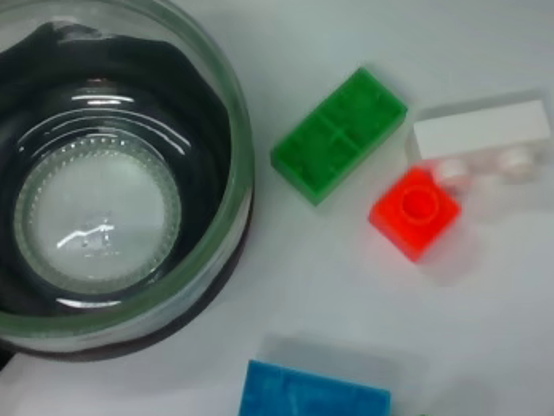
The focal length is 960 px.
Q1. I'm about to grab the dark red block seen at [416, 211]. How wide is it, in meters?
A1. 0.017 m

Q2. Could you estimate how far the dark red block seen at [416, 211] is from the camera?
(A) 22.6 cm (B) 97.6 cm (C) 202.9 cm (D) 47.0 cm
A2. A

